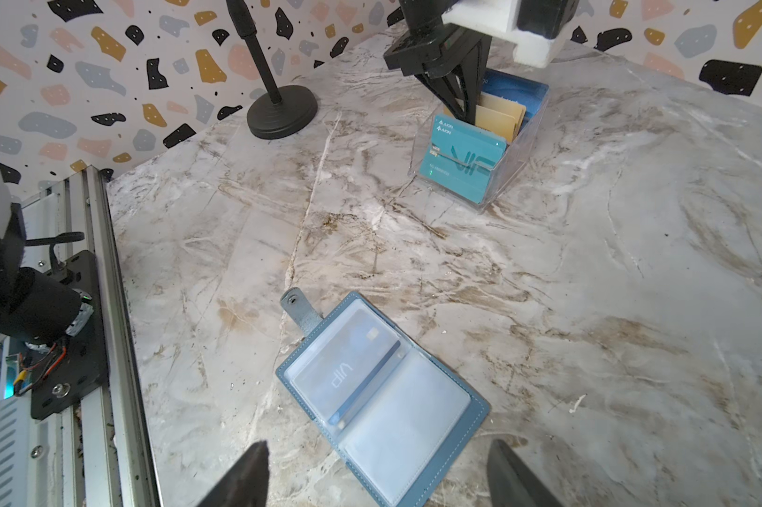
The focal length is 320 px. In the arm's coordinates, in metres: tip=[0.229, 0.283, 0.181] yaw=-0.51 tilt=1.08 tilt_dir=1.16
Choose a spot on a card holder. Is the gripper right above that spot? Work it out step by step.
Card holder: pixel (383, 404)
Spot straight below the gripper: (413, 489)
Gap right in the picture ≈ -0.020 m
Gap up in the picture ≈ 0.054 m
Picture right, in the arm's axes = (cos(yaw), sin(yaw)) = (cos(-0.51), sin(-0.51)) = (0.873, -0.488)
Picture up, in the arm's axes = (-sin(yaw), cos(yaw)) = (0.488, 0.873)
Move = gap right × picture right + gap up × picture up = -0.020 × (0.873, -0.488) + 0.054 × (0.488, 0.873) = (0.009, 0.057) m
Target = tip + move = (0.229, 0.283) + (0.009, 0.057) = (0.238, 0.340) m
Distance to move = √(0.009² + 0.057²) = 0.058 m
Lined up (within 0.02 m)? 0.058 ≥ 0.02, so no
